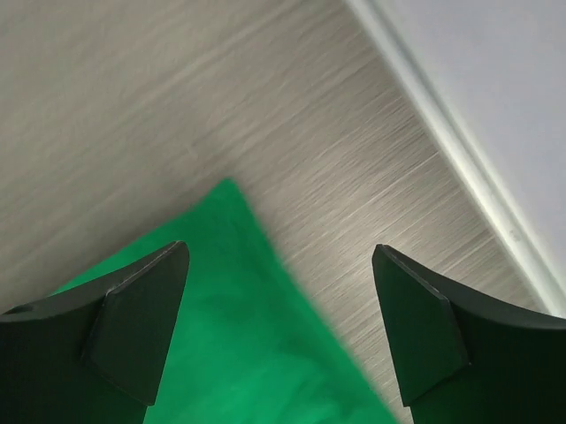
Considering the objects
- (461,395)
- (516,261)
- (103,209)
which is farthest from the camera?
(516,261)

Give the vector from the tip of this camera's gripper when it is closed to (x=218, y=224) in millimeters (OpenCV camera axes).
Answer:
(-52, -7, 139)

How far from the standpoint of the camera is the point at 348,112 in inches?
11.65

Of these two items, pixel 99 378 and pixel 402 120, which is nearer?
pixel 99 378

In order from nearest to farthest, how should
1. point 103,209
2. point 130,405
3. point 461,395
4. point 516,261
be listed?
point 461,395 → point 130,405 → point 103,209 → point 516,261

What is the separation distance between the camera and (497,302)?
0.088m

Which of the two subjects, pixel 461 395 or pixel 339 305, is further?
pixel 339 305

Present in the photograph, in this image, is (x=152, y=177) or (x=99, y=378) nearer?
(x=99, y=378)

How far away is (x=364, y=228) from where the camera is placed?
29.8 centimetres

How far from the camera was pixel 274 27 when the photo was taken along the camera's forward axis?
29.1 cm

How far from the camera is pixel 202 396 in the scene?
11.39 inches

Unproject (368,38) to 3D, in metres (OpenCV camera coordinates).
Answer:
(0.073, -0.150, 0.297)

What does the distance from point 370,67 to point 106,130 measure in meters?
0.229

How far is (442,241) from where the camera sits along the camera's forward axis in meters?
0.303

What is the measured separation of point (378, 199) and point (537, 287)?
167 millimetres

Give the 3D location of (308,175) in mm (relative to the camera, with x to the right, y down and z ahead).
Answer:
(20, -31, 294)

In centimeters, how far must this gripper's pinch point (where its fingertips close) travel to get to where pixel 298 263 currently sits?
14.8

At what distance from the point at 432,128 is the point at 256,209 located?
6.65 inches

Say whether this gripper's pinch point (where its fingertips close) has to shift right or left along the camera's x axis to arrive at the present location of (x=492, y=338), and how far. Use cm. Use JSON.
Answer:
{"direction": "right", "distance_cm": 4.3}

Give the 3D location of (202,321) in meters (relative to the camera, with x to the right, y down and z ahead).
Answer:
(-0.068, 0.092, 0.289)

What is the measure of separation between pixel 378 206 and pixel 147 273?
228 mm

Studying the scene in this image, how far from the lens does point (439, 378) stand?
0.290 feet

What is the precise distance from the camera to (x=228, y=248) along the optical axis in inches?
11.37

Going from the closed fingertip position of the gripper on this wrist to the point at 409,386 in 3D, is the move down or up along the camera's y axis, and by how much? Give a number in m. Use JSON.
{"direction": "down", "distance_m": 0.038}

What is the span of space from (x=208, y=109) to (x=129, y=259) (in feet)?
0.458

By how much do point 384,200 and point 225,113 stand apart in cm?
15.4

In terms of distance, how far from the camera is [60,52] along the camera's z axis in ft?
0.920
